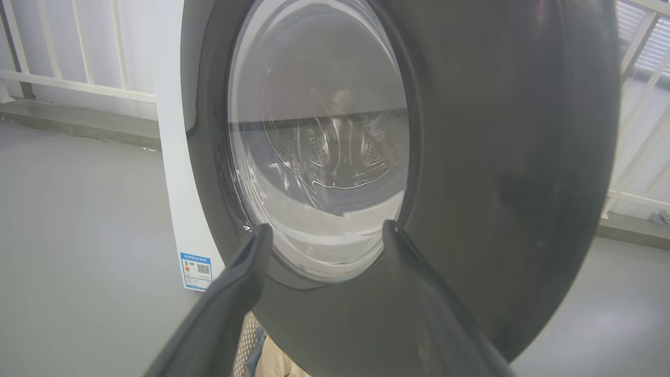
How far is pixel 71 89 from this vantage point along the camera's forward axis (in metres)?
1.283

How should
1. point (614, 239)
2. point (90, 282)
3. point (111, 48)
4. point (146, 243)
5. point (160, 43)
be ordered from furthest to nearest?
point (614, 239), point (111, 48), point (146, 243), point (90, 282), point (160, 43)

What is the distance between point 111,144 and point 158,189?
0.543 meters

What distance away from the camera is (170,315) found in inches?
22.47

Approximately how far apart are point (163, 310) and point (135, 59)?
48.12 inches

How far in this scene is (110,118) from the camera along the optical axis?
1322mm

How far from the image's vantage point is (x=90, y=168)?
1.031m

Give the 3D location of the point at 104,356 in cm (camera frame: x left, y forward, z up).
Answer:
(44.6, 47.3, -29.6)

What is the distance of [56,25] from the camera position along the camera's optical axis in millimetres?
1071

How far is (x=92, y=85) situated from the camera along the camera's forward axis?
120.7cm

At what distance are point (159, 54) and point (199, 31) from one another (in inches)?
3.96

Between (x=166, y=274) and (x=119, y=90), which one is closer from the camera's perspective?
(x=166, y=274)

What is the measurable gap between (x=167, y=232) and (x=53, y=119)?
1075 mm

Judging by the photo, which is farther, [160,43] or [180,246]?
[180,246]

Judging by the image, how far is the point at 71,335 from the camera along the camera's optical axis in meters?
0.492

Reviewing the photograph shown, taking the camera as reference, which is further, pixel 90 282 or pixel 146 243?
pixel 146 243

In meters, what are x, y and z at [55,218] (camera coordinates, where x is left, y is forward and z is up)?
(0.869, 0.755, -0.048)

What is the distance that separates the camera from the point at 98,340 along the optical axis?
49.4 cm

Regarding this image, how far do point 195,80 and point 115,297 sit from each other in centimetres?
55.3

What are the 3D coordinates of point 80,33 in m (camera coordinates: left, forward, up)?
(1.166, 1.091, 0.775)

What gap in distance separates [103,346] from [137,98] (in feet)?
3.971

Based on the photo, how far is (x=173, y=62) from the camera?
376 millimetres

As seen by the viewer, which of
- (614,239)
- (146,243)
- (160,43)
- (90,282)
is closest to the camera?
(160,43)
